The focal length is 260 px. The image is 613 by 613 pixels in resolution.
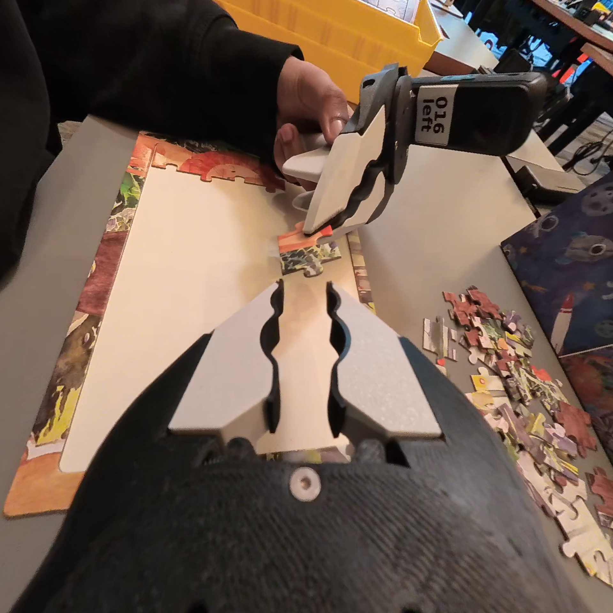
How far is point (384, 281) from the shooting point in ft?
0.816

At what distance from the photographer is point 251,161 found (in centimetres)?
27.4

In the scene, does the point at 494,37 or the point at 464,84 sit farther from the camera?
the point at 494,37

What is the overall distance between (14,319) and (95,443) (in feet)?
0.299

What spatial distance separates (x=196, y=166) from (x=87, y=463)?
247 millimetres

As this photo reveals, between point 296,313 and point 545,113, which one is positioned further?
point 545,113

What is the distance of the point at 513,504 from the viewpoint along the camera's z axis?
51 mm

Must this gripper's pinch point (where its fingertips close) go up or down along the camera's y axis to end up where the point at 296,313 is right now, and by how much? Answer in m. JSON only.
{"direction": "down", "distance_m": 0.020}

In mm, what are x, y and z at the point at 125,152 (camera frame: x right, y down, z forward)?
(-166, -141, 236)

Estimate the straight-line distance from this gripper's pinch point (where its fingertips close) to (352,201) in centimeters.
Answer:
6.6

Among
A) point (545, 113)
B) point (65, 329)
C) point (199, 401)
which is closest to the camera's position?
point (199, 401)

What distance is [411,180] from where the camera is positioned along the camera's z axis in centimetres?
34.7

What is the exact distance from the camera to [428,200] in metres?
0.336

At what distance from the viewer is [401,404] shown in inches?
2.73

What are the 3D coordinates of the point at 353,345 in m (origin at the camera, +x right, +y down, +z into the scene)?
(0.016, 0.014, 0.089)

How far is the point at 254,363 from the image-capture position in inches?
3.21

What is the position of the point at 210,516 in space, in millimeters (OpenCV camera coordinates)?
(-17, 37, 46)

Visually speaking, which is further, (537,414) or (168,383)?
(537,414)

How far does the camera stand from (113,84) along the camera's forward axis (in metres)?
0.225

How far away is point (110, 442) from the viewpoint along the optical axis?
0.198 ft

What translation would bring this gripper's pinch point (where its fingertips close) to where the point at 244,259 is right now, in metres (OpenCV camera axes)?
(-0.052, -0.025, 0.063)

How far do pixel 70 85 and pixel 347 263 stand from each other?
29.2 centimetres

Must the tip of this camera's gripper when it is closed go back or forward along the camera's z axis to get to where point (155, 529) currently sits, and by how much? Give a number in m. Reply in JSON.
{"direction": "back", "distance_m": 0.109}

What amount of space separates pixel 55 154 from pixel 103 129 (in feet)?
0.158

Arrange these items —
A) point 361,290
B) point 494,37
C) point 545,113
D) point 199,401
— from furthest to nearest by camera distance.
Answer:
1. point 494,37
2. point 545,113
3. point 361,290
4. point 199,401

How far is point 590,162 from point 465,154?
2503 millimetres

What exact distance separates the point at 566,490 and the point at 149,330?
1.069 feet
